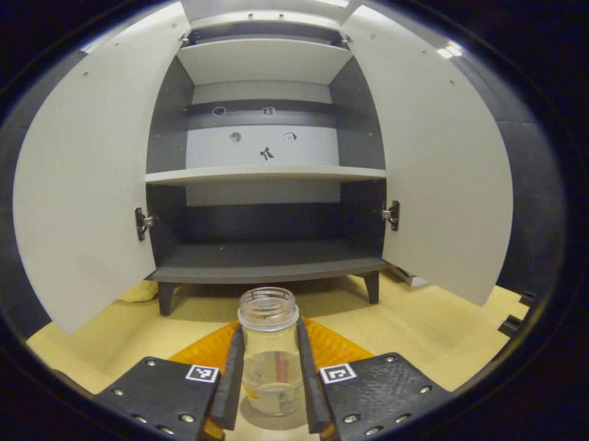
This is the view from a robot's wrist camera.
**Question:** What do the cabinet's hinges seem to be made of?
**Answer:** Metal

**Question:** Distance between point (167, 227) and the spot at (417, 324) please
Measure in inches.
**Answer:** About 24.6 inches.

**Question:** How far does point (271, 334) lie from the point of view of this shot in inches?
**Answer:** About 4.0 inches.

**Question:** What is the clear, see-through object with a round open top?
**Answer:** It is an empty-looking jar with a threaded neck.

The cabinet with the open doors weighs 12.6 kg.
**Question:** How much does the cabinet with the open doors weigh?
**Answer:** The cabinet weighs 12.6 kg.

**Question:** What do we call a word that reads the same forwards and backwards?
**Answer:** A palindrome

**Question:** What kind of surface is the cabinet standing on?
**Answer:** It stands on a pale yellowish, wood-like surface.

